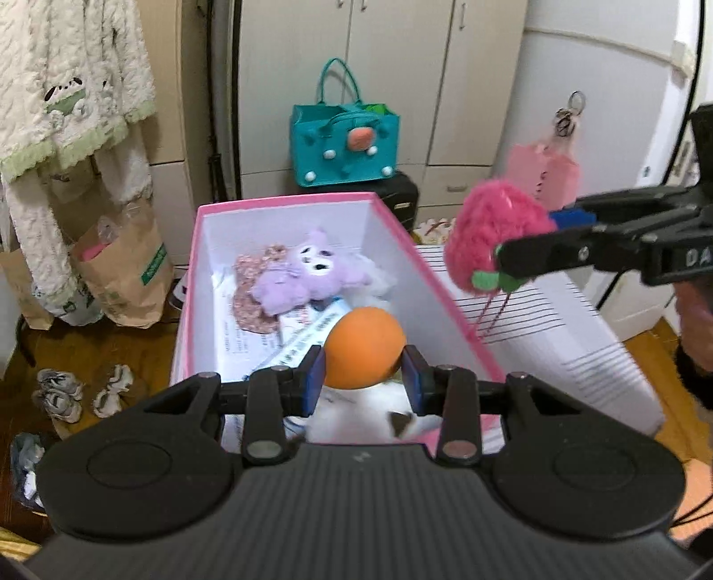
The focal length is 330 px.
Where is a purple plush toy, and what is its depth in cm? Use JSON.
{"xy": [308, 277], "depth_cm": 32.9}
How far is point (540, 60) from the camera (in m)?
0.932
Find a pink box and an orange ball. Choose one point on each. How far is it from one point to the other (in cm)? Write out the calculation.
Pink box: pixel (439, 286), depth ≈ 27.7 cm
Orange ball: pixel (364, 348), depth ≈ 14.6 cm
Difference across the image ≈ 6.9 cm
Depth difference = 27.7 - 14.6 = 13.1 cm
Straight-line distance = √(difference across the image² + depth difference²) = √(6.9² + 13.1²) = 14.8 cm
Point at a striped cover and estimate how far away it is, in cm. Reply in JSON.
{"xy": [557, 330], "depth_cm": 40.1}
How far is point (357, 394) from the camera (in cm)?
23.1
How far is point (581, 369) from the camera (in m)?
0.348
